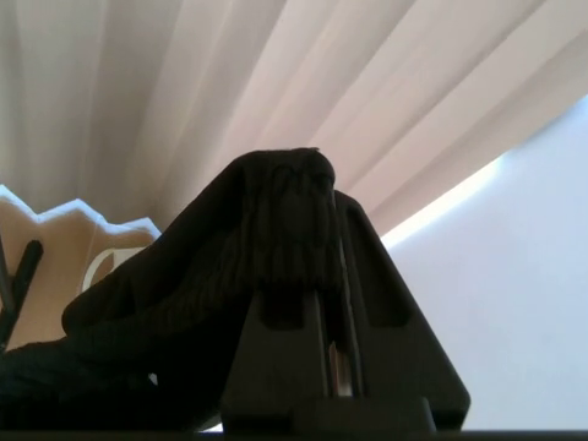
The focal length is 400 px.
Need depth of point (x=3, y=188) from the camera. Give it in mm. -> approximately 1126mm
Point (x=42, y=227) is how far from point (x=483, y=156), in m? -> approximately 1.254m
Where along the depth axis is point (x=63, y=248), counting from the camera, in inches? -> approximately 45.7in
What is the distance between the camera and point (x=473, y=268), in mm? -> approximately 1022mm
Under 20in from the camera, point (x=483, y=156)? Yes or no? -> no
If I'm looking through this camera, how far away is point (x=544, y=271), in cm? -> approximately 86.7cm
